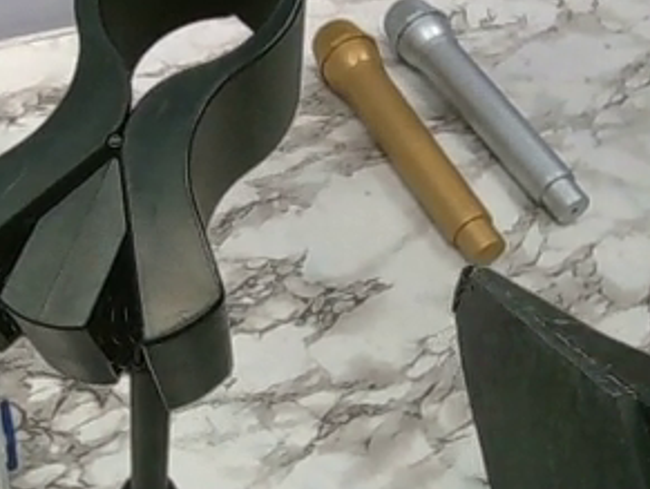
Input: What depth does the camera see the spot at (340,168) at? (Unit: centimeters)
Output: The spot at (340,168) appears at a camera distance of 63 cm.
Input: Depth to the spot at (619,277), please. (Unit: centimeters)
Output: The spot at (619,277) appears at a camera distance of 60 cm.
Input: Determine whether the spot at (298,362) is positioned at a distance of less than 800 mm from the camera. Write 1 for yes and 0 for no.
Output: 1
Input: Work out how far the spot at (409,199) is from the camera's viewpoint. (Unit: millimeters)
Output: The distance from the camera to the spot at (409,199) is 617 mm.
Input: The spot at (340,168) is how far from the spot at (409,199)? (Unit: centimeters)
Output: A straight line from the spot at (409,199) to the spot at (340,168) would be 5 cm long.
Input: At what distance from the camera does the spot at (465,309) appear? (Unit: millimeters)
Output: The distance between the lens and the spot at (465,309) is 151 mm.
